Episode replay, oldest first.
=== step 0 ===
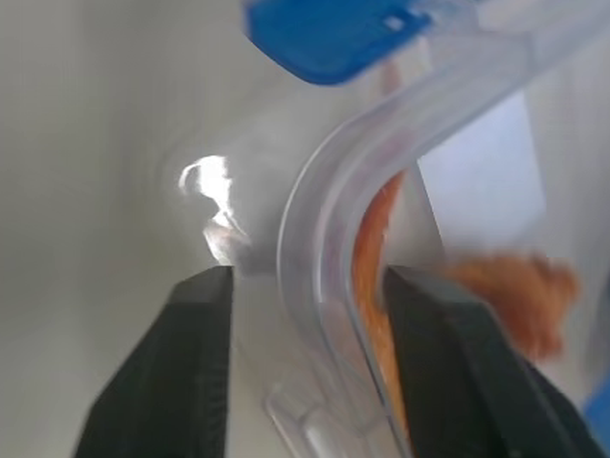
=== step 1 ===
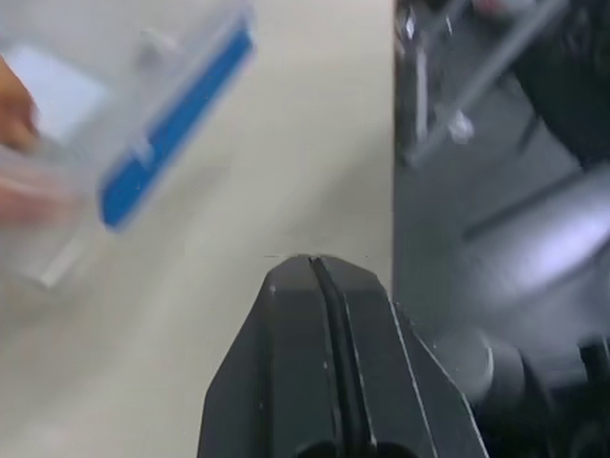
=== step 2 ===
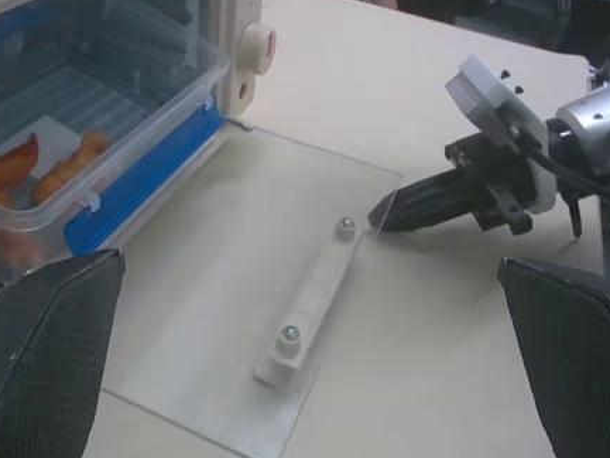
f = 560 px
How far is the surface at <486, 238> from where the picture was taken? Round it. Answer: 38 cm
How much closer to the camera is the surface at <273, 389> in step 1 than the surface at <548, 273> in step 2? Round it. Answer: 3 cm
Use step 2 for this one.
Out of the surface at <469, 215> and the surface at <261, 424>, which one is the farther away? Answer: The surface at <469, 215>
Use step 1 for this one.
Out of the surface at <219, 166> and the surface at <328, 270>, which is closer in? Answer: The surface at <328, 270>
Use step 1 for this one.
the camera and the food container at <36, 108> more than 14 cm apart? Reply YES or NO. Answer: YES
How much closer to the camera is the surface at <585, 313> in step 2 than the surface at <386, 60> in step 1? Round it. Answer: 33 cm
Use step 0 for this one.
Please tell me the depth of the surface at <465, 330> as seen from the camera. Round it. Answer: 7 cm
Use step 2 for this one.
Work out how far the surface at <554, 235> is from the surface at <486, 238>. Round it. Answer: 5 cm
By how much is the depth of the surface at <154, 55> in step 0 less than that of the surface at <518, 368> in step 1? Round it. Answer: 40 cm
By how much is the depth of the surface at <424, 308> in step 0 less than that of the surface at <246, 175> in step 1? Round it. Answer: 20 cm
